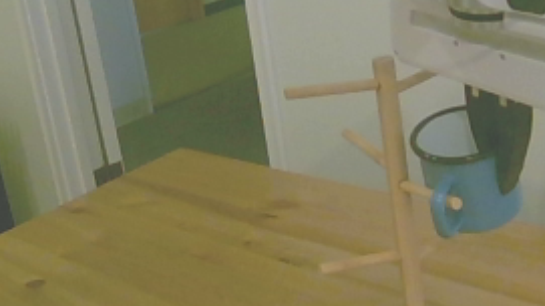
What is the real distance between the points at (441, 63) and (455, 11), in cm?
6.5
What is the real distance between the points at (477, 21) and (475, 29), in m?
0.03
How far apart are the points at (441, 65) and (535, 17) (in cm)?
12.0
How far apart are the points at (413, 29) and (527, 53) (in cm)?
11.3
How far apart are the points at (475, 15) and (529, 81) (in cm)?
6.0
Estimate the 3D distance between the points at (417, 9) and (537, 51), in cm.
11.5
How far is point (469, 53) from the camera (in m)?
0.59
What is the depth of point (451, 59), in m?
0.61
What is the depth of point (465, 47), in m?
0.60
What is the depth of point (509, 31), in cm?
55.7
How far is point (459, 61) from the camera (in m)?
0.61
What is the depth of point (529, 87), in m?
0.56
